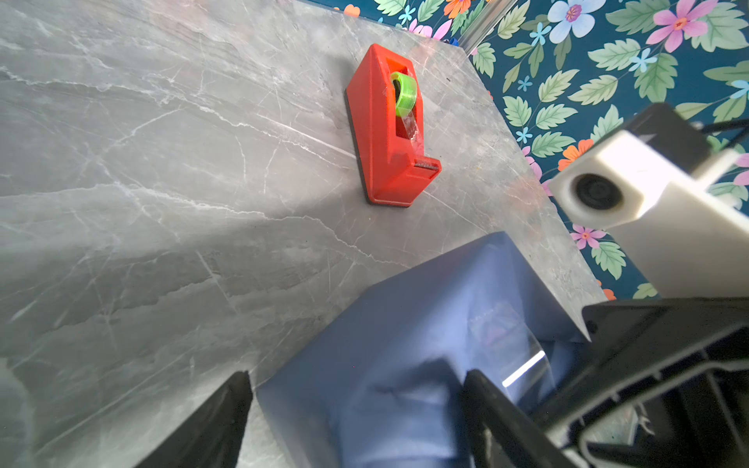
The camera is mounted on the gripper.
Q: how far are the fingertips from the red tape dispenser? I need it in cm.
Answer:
About 22.8 centimetres.
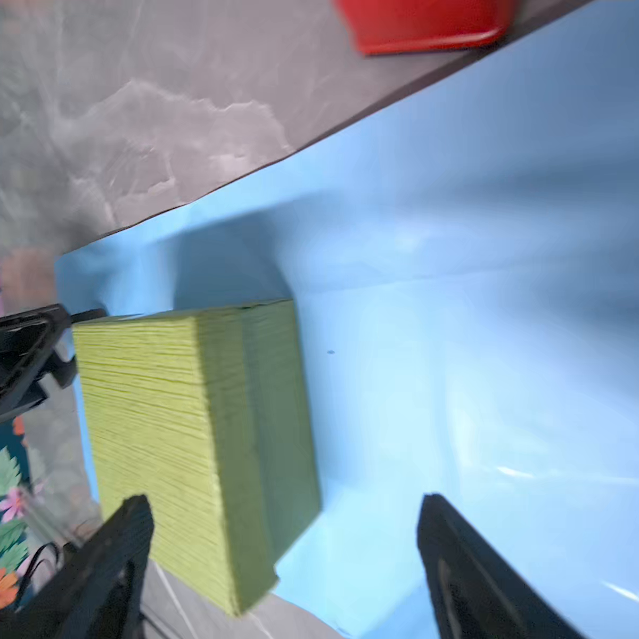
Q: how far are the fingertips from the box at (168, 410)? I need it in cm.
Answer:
About 9.7 centimetres.
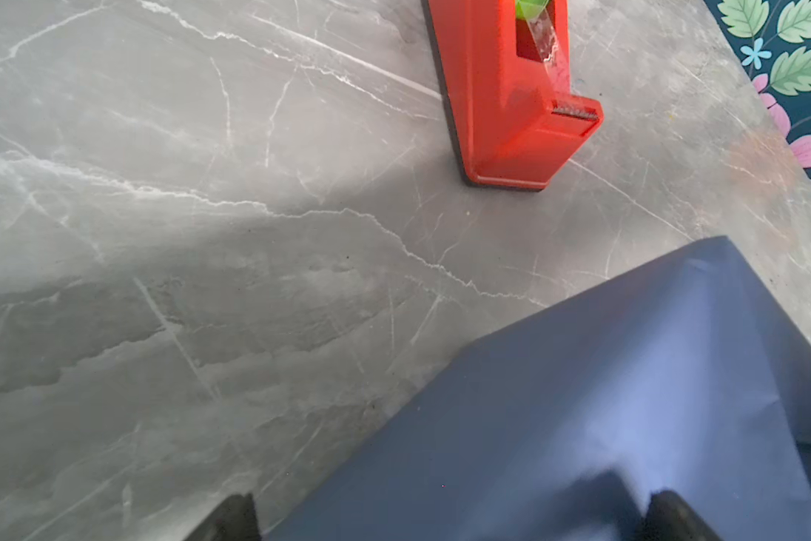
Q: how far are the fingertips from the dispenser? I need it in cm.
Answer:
About 22.6 centimetres.
